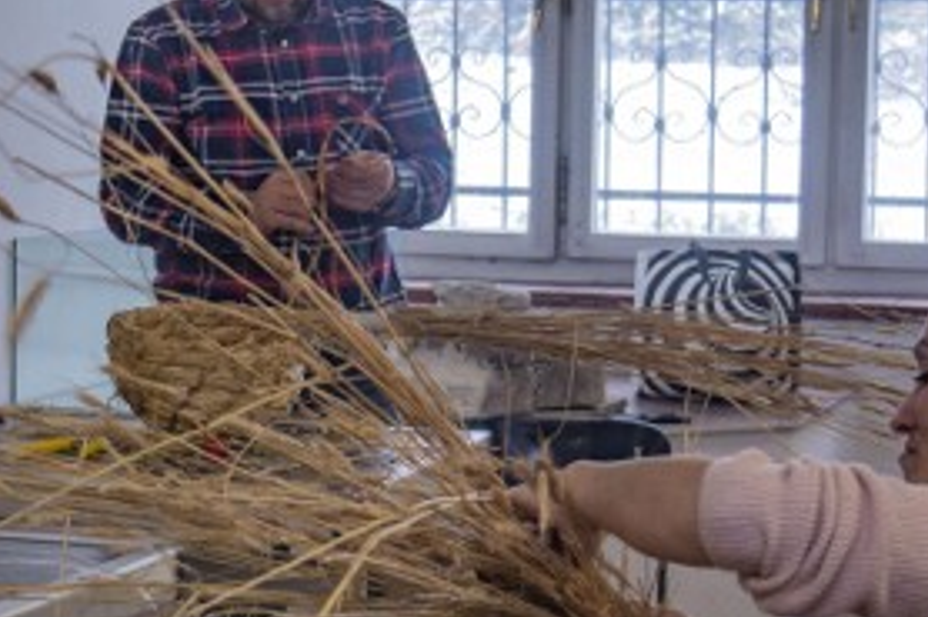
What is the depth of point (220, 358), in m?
2.045
